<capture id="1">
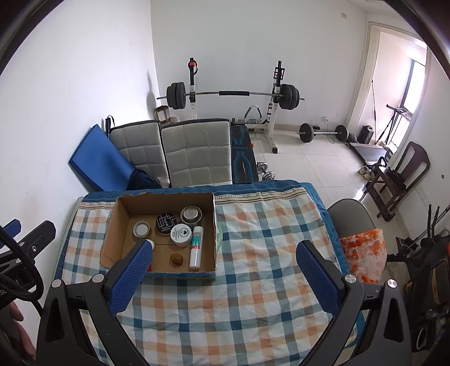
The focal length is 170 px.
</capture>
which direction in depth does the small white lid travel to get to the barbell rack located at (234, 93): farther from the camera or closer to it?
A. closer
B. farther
B. farther
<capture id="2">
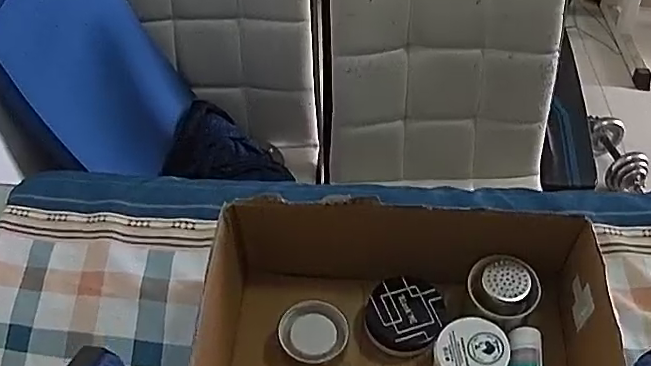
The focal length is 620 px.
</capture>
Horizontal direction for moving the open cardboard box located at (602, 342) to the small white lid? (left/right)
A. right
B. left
B. left
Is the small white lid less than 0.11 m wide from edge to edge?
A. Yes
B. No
A. Yes
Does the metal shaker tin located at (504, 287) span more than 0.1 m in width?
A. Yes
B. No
B. No
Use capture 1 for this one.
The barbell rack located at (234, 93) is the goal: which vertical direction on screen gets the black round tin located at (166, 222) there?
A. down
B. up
B. up
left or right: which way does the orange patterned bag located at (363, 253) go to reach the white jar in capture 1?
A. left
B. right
A. left
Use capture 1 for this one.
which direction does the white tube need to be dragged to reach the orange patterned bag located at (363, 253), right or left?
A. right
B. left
A. right
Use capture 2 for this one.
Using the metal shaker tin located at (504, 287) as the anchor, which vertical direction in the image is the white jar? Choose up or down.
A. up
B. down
B. down
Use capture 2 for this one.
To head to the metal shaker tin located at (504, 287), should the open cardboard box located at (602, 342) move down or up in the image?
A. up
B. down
A. up
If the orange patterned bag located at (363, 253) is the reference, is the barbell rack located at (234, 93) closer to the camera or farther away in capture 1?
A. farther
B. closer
A. farther
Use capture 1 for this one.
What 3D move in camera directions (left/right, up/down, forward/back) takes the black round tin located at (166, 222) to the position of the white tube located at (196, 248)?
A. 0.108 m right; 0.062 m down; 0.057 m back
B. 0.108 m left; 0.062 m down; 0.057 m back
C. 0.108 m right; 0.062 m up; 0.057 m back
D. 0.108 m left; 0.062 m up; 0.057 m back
A. 0.108 m right; 0.062 m down; 0.057 m back
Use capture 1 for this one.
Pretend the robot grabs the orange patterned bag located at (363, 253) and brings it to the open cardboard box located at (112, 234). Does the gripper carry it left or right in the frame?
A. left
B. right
A. left
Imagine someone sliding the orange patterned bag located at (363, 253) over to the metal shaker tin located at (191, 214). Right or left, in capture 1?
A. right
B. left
B. left
